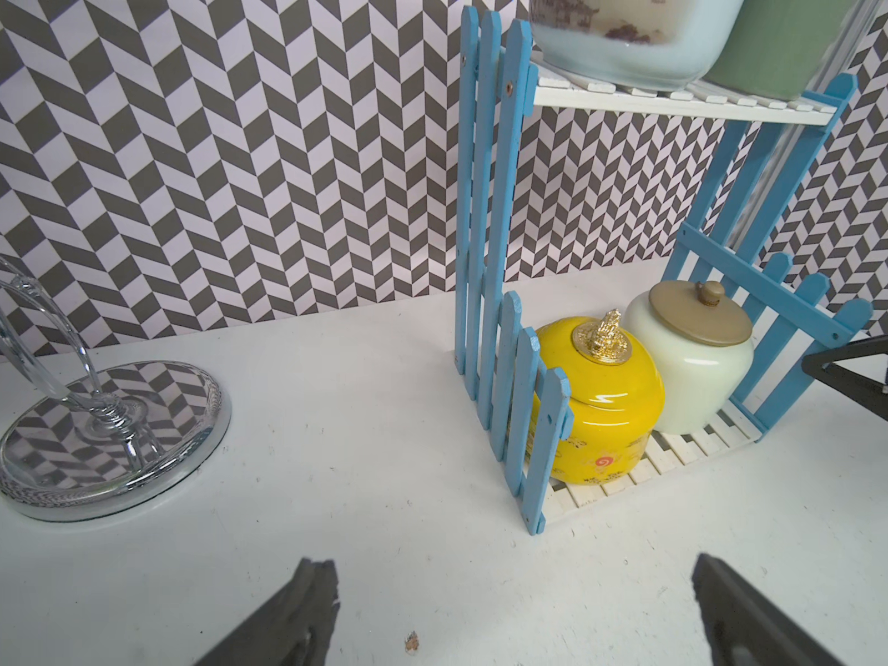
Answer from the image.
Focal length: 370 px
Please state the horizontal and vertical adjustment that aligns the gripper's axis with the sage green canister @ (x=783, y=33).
About 20.1cm right and 16.2cm up.
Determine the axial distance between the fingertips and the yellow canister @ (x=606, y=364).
The yellow canister @ (x=606, y=364): 20.0cm.
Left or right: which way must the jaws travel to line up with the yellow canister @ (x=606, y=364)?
That's right.
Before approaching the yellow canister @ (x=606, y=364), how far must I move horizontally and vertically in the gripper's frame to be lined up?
Shift 8.7cm right and 5.0cm down.
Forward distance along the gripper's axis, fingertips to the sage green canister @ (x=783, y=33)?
26.9cm forward.
